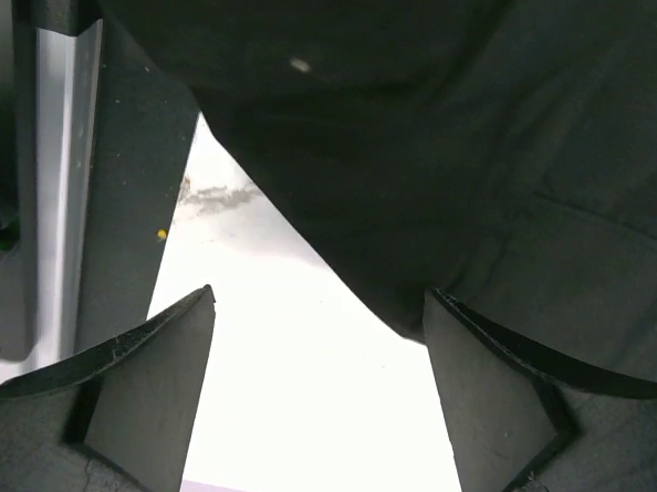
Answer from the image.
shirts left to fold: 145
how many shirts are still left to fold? 145 shirts
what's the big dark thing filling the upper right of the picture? it looks like a piece of black fabric, maybe a garment.
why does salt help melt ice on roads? salt lowers the freezing point of water, so the ice melts at colder temperatures.
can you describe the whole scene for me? a large piece of black fabric hangs or lies across the upper right, over a bright white surface with a greyish smudge on it. two dark gripper fingers reach in from the bottom corners, and there's a dark strip with a silvery metal piece along the left side.
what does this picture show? a gripper's two dark fingers are over a bright white surface, next to a large piece of black fabric.
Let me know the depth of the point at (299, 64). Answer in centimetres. 12.7 centimeters
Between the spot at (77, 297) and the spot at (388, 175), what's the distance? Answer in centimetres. 15.3 centimeters
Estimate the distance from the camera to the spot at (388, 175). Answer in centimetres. 15.2 centimeters
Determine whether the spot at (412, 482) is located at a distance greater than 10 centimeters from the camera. yes
